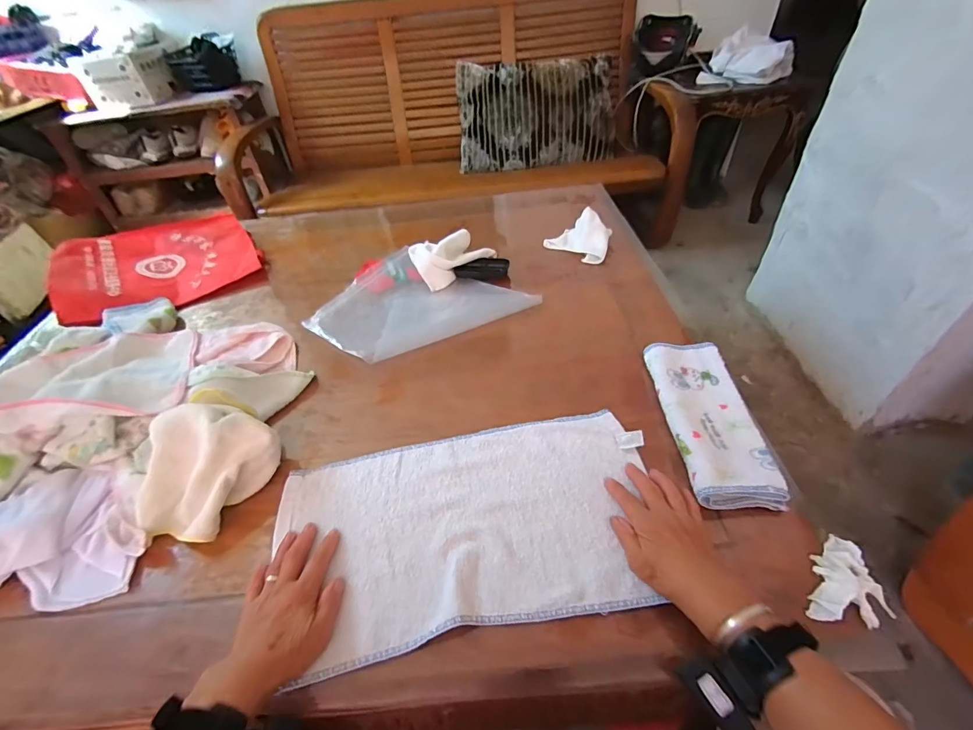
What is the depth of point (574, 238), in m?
0.856
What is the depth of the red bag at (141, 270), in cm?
92.6
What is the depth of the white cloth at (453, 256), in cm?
86.6
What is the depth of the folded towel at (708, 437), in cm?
55.9
